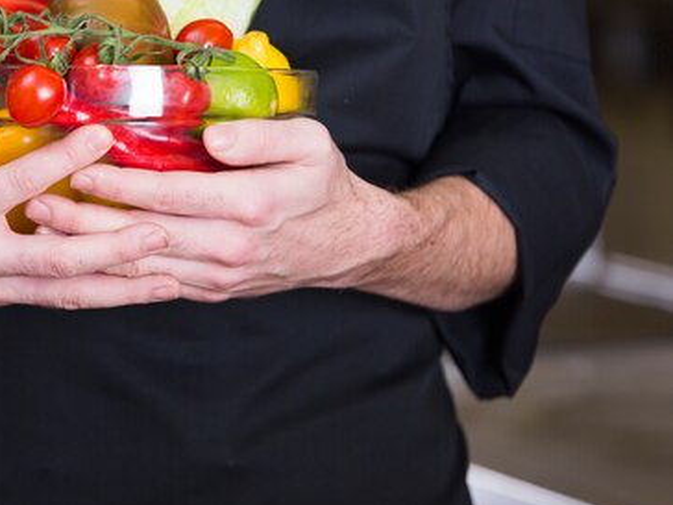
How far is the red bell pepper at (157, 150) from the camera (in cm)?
152.4
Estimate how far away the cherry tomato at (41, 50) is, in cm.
152.7
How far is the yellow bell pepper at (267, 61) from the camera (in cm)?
160.9
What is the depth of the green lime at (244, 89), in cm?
152.9
